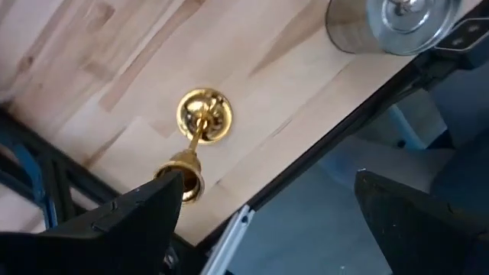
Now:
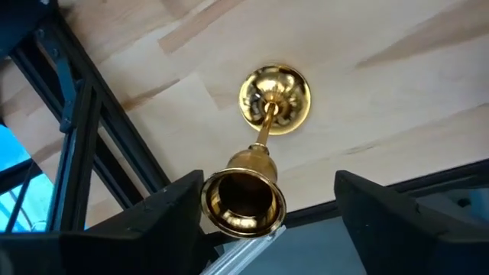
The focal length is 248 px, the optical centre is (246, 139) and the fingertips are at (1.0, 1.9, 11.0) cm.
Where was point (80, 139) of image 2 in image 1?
[58, 203]
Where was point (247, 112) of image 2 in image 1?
[187, 132]
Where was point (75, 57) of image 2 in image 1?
[28, 140]
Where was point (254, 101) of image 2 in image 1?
[188, 123]
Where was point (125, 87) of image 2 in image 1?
[82, 149]
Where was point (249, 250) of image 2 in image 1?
[232, 240]
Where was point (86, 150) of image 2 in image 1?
[67, 212]
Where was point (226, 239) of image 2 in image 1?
[212, 243]
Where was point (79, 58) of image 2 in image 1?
[32, 139]
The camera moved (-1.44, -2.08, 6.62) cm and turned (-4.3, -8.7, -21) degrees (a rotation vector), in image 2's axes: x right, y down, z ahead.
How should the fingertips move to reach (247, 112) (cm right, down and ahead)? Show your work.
Match in image 1: (187, 132)
Lens distortion: small, but the parallax is too slight for a reliable depth
Estimated depth: about 24.1 cm
Right of the camera = (x - centre x) * depth / focal length = (247 - 246) * 24.1 / 248 = 0.1 cm
Down from the camera = (y - centre y) * depth / focal length = (112 - 139) * 24.1 / 248 = -2.6 cm
From the fingertips = (right, down, depth) - fingertips = (0.1, -2.6, 24.1) - (1.0, 1.9, 11.0) = (-0.9, -4.5, 13.1) cm
Would the fingertips close on that exact spot? no
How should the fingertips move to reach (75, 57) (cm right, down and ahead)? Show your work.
Match in image 1: (28, 140)
Lens distortion: small
With the camera's turn undone = (28, 140) rotated by (4.3, 8.7, 21) degrees = (100, 58)
Shift in x = 100 - 75 = 25 px
Pixels from centre = 100 - 246 = -146 px
Depth = (focal length * move right - pixels from centre * move ahead) / shift = (248 * (-1.44) - (-146) * 6.62) / 25 = (-357.12 - (-966.52)) / 25 = 609.4 / 25 = 24.4 cm
Right of the camera: about -17.0 cm
Down from the camera: about -8.2 cm
From the fingertips = (right, down, depth) - fingertips = (-17.0, -8.2, 24.4) - (1.0, 1.9, 11.0) = (-18.0, -10.1, 13.4) cm
Would the fingertips close on that exact spot? no
